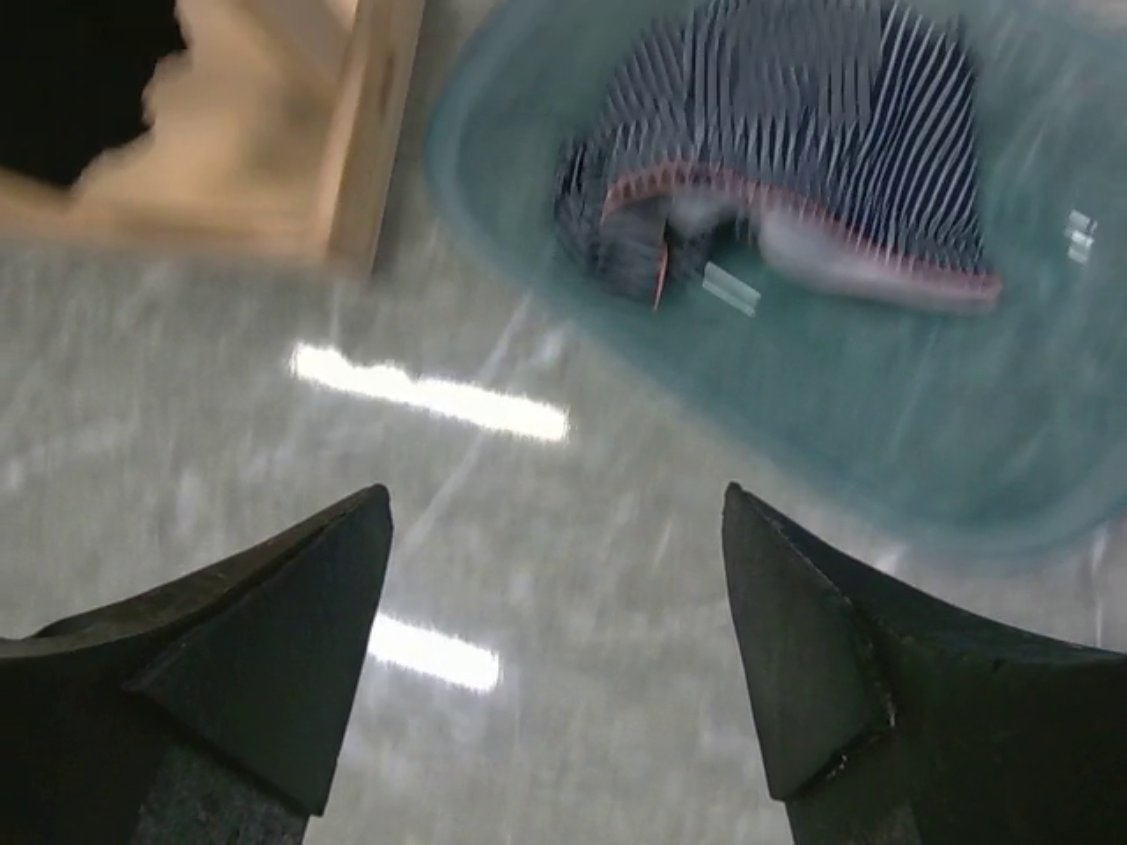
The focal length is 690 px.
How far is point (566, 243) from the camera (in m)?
0.387
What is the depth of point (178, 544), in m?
0.443
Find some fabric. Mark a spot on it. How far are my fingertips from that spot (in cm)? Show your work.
Where the fingertips would meet: at (552, 504), depth ≈ 14.9 cm
Fabric: at (819, 113), depth ≈ 34.0 cm
Ahead = object depth - fingertip depth = 34.0 - 14.9 = 19.1 cm
Right of the fingertips ≈ 12.5 cm
Down from the fingertips ≈ -16.9 cm
Straight-line distance = √(ahead² + right² + down²) = √(19.1² + 12.5² + (-16.9)²) = 28.4 cm
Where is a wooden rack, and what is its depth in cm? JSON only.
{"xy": [265, 159], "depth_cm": 45.7}
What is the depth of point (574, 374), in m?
0.410
